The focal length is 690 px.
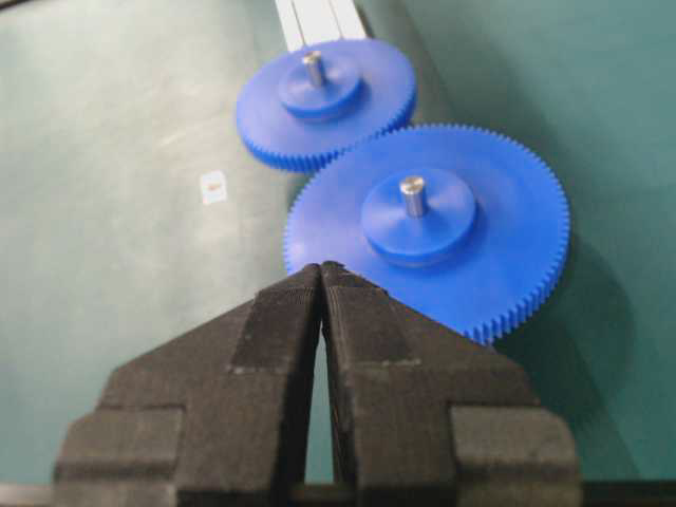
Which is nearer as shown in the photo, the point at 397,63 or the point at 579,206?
the point at 579,206

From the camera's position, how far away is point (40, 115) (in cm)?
59.6

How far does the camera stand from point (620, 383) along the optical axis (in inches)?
13.15

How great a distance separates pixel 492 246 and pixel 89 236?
0.960 feet

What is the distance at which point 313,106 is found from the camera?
419 millimetres

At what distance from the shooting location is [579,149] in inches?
16.91

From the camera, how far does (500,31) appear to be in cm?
51.8

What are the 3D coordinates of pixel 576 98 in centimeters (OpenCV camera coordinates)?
(16.1, -11.0, 45.7)

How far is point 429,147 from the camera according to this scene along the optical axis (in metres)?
0.39

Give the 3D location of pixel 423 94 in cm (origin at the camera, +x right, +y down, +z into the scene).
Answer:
(6.4, -12.2, 49.4)

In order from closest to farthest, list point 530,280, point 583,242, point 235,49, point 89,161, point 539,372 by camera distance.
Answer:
point 530,280 → point 539,372 → point 583,242 → point 89,161 → point 235,49

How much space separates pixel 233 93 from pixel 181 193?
0.353 ft

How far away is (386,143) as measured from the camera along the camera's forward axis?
0.40 meters

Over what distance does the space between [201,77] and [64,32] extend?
0.20 meters

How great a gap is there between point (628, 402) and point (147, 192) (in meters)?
0.35

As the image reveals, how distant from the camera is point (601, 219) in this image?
15.53 inches

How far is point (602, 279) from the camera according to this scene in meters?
0.37

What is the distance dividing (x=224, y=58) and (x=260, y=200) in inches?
7.02

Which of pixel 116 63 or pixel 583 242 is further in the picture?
pixel 116 63

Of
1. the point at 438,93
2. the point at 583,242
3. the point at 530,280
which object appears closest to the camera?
the point at 530,280

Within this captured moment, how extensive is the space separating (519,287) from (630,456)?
9.1 cm

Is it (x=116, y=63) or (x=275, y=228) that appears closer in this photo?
(x=275, y=228)

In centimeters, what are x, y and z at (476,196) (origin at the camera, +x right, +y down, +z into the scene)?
(7.4, -3.5, 35.7)
